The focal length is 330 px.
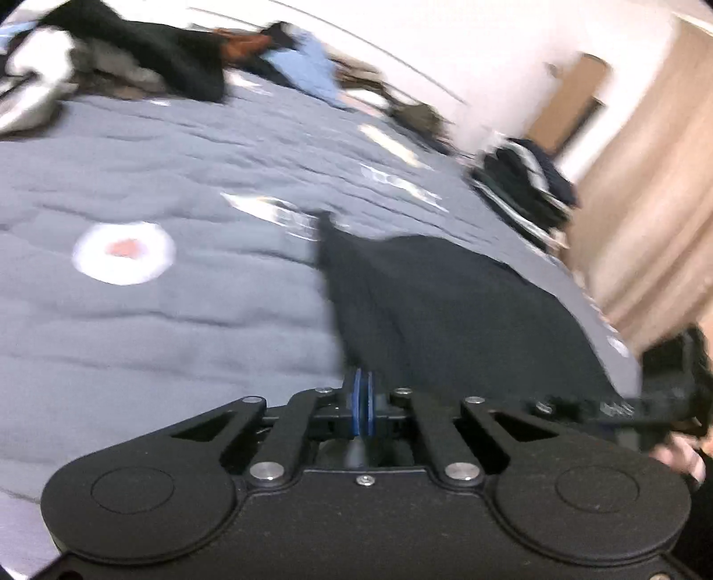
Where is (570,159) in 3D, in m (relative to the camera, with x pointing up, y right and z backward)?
(0.882, 1.327, -1.753)

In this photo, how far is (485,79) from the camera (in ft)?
5.65

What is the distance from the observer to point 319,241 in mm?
301

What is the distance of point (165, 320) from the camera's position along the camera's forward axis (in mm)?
161

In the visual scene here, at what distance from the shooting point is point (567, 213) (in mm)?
1037

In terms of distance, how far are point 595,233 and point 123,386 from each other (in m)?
2.04

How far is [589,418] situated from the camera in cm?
18.2

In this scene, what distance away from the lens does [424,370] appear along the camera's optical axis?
24.8cm

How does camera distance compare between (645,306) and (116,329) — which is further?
(645,306)

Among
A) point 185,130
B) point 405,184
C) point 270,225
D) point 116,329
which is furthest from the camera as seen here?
point 405,184

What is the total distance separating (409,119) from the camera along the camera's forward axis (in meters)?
1.38

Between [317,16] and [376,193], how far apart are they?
1486 millimetres

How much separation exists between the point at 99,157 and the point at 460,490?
34.1cm

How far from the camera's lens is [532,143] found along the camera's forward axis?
97.1cm

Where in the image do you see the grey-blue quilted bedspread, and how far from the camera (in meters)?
(156,290), 0.170 meters

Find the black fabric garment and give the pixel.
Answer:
(446,312)

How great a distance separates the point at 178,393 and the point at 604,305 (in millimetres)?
1868

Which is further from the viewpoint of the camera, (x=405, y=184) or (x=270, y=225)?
(x=405, y=184)

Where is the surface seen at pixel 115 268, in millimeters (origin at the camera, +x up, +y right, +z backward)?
(16, -151, -159)
